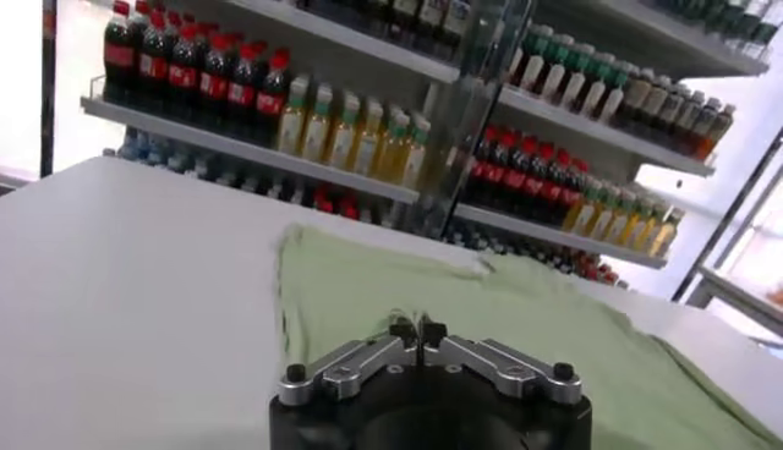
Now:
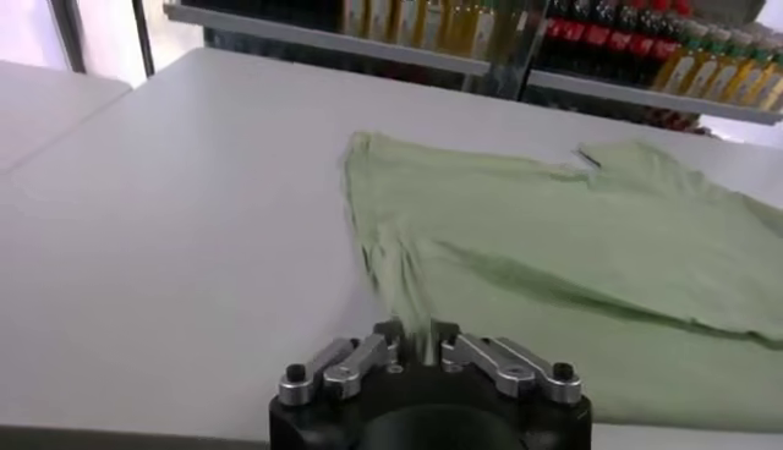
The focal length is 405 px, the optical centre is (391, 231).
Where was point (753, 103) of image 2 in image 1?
[641, 249]
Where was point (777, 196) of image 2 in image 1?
[689, 355]
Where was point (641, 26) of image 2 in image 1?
[550, 175]
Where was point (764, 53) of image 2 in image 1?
[645, 208]
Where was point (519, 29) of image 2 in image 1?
[448, 165]
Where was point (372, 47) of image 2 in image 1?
[305, 166]
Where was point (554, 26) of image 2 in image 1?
[478, 167]
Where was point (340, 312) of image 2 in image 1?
out of view
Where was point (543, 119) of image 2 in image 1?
[473, 262]
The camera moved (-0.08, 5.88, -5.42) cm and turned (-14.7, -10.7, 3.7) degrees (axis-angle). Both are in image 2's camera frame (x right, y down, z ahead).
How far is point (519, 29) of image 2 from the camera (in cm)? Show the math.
Match in image 1: (448, 165)
Lens distortion: small
Corrected for the turn = (448, 165) rotated by (14.7, 10.7, -3.7) degrees = (528, 38)
Shift in x = 528 − 519 = 9 px, too small to triangulate
Estimated depth ≈ 103.6 cm
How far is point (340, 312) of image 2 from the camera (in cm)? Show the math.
Match in image 1: out of view, so can't triangulate
Estimated depth ≈ 28.8 cm
